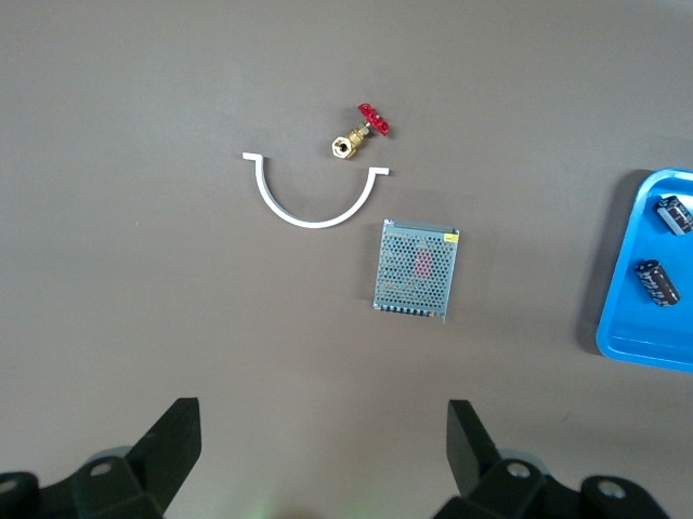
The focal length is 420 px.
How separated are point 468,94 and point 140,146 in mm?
460

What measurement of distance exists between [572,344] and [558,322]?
40mm

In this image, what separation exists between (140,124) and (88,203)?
143mm

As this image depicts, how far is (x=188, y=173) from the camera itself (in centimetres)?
59.5

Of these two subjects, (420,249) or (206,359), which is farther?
(206,359)

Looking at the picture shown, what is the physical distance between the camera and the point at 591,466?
644 millimetres

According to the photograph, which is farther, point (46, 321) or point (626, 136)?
point (46, 321)

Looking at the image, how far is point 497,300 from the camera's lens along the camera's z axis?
60.3 cm

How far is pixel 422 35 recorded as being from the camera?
54.3 centimetres

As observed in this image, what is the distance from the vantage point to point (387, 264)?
0.579 metres

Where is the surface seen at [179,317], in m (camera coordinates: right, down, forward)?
(-0.260, 0.081, 0.638)

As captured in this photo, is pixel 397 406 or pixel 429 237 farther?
pixel 397 406

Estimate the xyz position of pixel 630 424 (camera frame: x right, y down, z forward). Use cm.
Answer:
(42.3, 24.2, 62.7)

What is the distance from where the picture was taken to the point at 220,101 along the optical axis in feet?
1.883

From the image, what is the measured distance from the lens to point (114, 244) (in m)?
0.622

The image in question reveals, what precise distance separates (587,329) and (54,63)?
0.841 meters

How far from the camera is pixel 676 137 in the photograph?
0.547 metres
